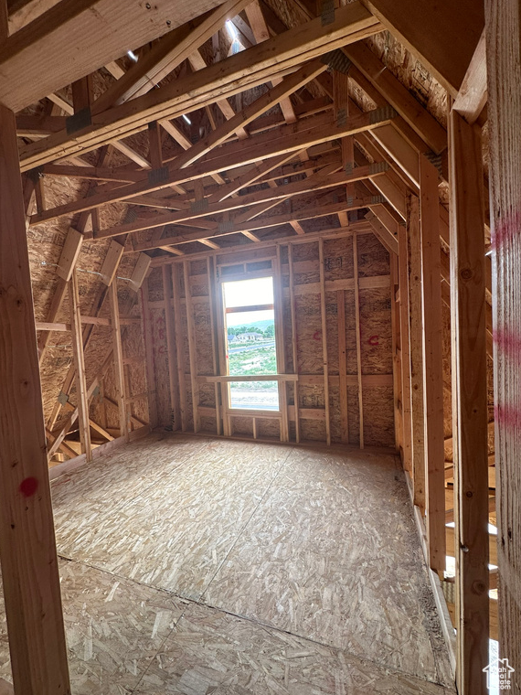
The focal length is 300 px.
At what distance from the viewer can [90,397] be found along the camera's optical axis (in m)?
5.14

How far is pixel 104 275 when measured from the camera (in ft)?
15.1

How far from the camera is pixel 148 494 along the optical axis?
11.0 ft

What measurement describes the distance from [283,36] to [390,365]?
3795mm

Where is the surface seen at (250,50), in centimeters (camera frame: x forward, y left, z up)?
(144, 5, 143)

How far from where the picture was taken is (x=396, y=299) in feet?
12.8

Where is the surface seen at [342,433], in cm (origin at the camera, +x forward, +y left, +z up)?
(457, -125, -130)

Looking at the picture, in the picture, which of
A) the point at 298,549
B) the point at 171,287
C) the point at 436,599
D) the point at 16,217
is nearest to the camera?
the point at 16,217

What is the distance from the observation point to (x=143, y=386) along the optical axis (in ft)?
18.5

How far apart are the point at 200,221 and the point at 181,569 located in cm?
374

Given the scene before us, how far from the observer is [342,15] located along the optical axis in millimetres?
1245

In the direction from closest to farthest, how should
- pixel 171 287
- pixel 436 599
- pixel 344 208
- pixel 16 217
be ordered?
pixel 16 217, pixel 436 599, pixel 344 208, pixel 171 287

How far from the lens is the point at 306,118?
2.40 metres

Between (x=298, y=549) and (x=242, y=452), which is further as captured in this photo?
(x=242, y=452)

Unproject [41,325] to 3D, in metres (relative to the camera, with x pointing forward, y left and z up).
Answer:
(3.81, 2.79, 0.29)

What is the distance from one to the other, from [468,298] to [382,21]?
1.09m

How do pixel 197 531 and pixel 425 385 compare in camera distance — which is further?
pixel 197 531

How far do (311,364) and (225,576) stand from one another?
308cm

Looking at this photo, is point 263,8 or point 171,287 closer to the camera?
point 263,8

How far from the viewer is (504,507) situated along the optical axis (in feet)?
1.26

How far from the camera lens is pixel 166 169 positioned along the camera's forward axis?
2.40 metres

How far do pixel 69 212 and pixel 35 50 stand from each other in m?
2.86

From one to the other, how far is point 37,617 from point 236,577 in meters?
1.80
